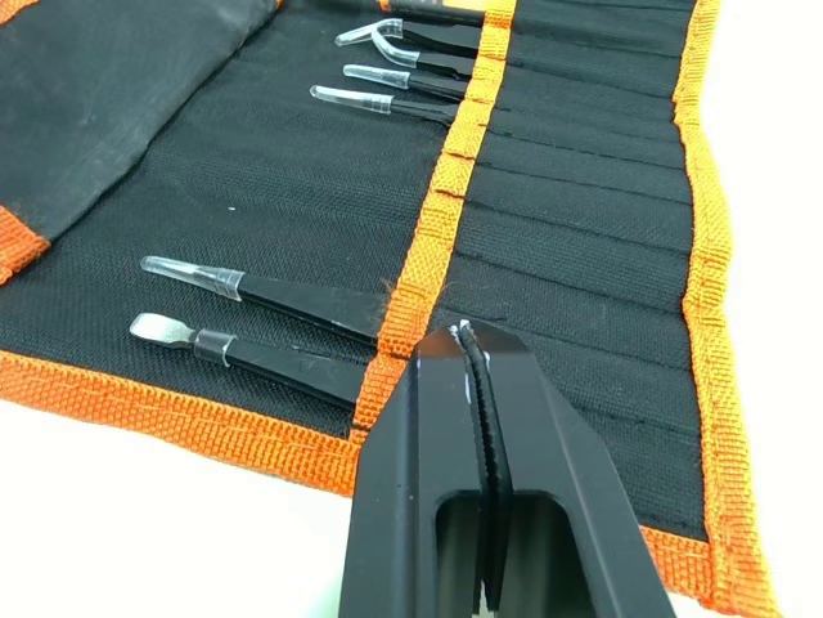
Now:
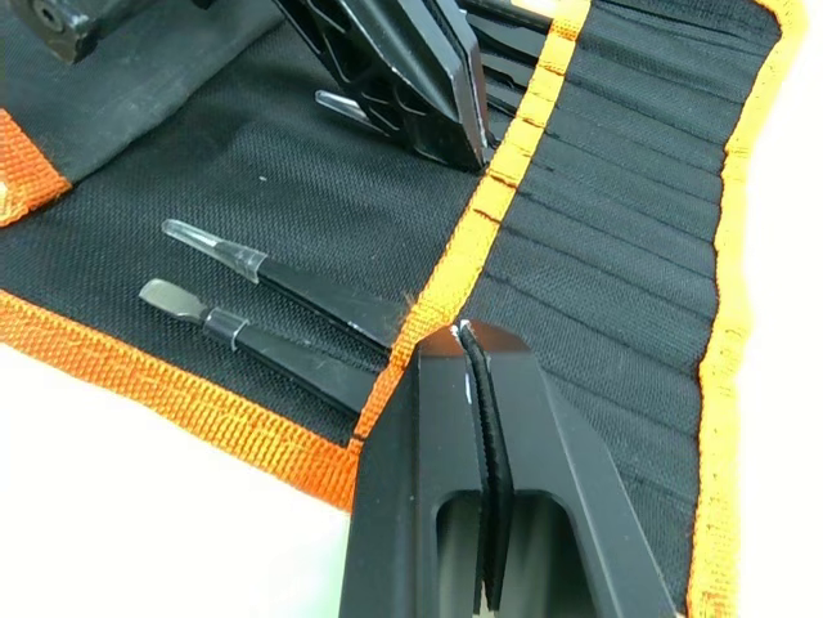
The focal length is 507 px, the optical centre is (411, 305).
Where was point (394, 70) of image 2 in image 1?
moved
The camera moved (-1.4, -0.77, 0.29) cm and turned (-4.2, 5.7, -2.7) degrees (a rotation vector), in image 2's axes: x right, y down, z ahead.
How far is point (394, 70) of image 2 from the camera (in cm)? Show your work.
In image 1: it moved, so can't triangulate
Estimated depth ≈ 11.1 cm
